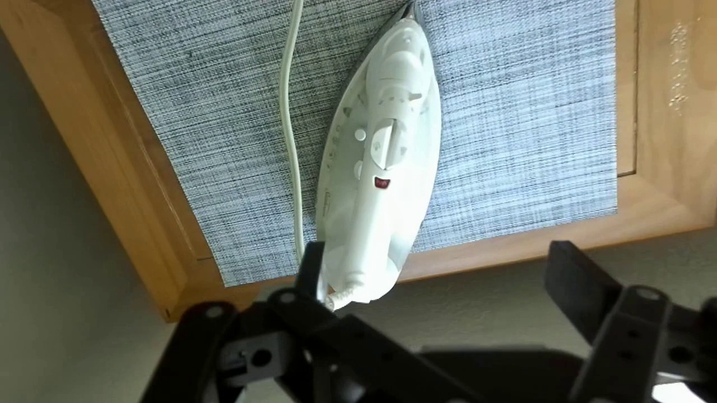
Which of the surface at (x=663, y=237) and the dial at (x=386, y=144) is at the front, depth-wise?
The dial at (x=386, y=144) is closest.
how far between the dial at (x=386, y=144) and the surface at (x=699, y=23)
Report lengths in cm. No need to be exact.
Around 31 cm.
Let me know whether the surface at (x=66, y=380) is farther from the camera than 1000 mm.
No
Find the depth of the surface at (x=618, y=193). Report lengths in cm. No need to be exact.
About 43 cm.
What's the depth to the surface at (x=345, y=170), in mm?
Roughly 377 mm from the viewpoint.
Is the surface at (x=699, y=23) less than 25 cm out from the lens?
No
